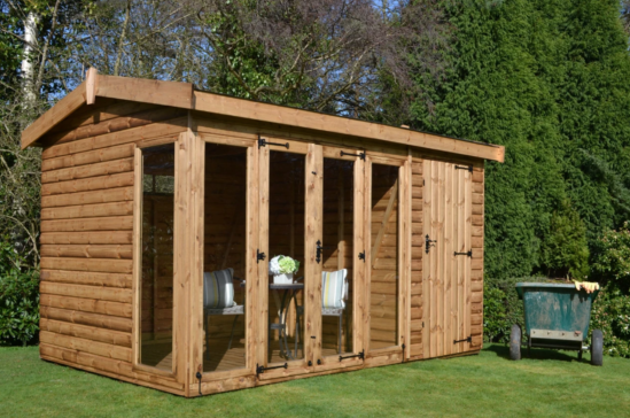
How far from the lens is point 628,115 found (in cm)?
1115

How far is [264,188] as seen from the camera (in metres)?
6.15

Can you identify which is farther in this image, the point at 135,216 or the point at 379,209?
the point at 379,209

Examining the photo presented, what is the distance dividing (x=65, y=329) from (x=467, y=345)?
4.47m

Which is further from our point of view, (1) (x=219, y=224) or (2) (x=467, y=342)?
(2) (x=467, y=342)

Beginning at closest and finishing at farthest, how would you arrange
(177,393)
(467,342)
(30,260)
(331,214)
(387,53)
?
(177,393), (331,214), (467,342), (30,260), (387,53)

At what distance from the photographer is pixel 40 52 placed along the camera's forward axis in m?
11.5

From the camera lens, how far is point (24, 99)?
10.3 metres

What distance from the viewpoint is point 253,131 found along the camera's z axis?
619 centimetres

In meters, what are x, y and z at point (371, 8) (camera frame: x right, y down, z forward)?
(1.01, -3.61, 13.11)

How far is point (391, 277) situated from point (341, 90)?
6.29 metres

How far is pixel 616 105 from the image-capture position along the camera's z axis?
36.7ft

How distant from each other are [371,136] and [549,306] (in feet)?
9.31

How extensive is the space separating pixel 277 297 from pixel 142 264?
1.44 m

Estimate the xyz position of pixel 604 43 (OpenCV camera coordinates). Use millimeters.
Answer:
(4559, -2614, 11408)

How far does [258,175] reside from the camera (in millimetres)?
6151

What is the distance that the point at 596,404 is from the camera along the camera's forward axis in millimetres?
5899

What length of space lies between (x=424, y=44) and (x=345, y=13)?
7.20 feet

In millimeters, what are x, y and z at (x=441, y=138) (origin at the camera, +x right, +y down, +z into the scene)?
(1395, -780, 8015)

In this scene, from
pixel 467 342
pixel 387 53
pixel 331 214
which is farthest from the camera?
pixel 387 53

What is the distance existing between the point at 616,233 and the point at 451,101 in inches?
117

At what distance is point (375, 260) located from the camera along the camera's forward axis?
7.41 meters
